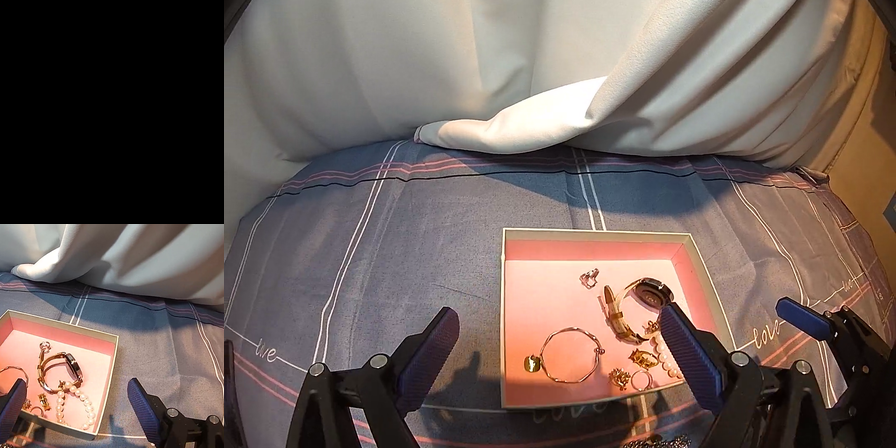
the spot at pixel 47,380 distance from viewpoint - 8.6 inches
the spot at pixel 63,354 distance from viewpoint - 8.7 inches
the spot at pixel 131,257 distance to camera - 10.5 inches
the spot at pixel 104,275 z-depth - 12.9 inches
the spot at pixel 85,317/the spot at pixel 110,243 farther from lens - the spot at pixel 85,317
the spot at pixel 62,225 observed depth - 11.0 inches
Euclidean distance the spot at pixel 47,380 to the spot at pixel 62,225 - 12.4 inches
